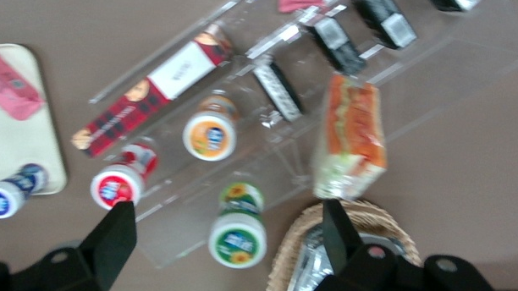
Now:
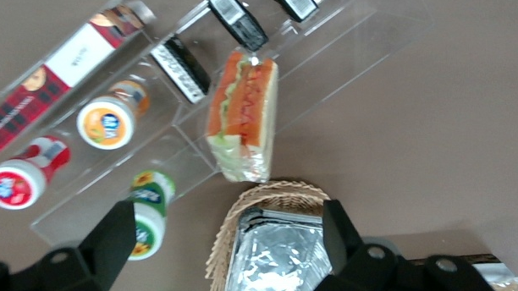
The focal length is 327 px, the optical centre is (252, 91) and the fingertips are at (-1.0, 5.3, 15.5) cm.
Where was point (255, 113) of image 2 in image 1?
[370, 134]
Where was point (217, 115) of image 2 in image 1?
[334, 135]
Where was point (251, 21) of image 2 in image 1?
[353, 47]
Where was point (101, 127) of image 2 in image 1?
[205, 139]
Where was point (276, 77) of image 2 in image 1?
[380, 101]
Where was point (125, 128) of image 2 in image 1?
[228, 141]
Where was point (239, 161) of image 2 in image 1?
[342, 179]
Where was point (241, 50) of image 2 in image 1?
[340, 73]
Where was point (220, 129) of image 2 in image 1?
[341, 149]
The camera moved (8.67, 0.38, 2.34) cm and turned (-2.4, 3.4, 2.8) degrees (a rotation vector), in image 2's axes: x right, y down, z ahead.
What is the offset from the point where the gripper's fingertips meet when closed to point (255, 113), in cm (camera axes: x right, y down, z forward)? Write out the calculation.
Match in image 1: (370, 134)
Lens distortion: small
Without the rotation = (370, 134) rotated by (2.4, -3.4, -2.8) degrees = (350, 114)
Parallax in x = 350 - 255 = 95 px
Pixels from centre = 350 - 252 = 98 px
Depth = (focal length * move right - pixels from centre * move ahead) / parallax = (327 * 8.67 - 98 * 2.34) / 95 = (2835.09 - 229.32) / 95 = 2605.77 / 95 = 27.4 cm
Right of the camera = (x - centre x) * depth / focal length = (255 - 252) * 27.4 / 327 = 0.3 cm
Down from the camera = (y - centre y) * depth / focal length = (113 - 91) * 27.4 / 327 = 1.8 cm
From the fingertips = (right, down, depth) - fingertips = (0.3, 1.8, 27.4) - (-1.0, 5.3, 15.5) = (1.3, -3.5, 11.9) cm
Between the fingers? no
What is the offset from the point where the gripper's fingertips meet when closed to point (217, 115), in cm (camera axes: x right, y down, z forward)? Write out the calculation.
Match in image 1: (334, 135)
Lens distortion: small
Without the rotation = (334, 135) rotated by (2.4, -3.4, -2.8) degrees = (315, 117)
Parallax in x = 315 - 217 = 98 px
Pixels from centre = 315 - 252 = 63 px
Depth = (focal length * move right - pixels from centre * move ahead) / parallax = (327 * 8.67 - 63 * 2.34) / 98 = (2835.09 - 147.42) / 98 = 2687.67 / 98 = 27.4 cm
Right of the camera = (x - centre x) * depth / focal length = (217 - 252) * 27.4 / 327 = -2.9 cm
Down from the camera = (y - centre y) * depth / focal length = (115 - 91) * 27.4 / 327 = 2.0 cm
From the fingertips = (right, down, depth) - fingertips = (-2.9, 2.0, 27.4) - (-1.0, 5.3, 15.5) = (-1.9, -3.3, 11.9) cm
Between the fingers? no
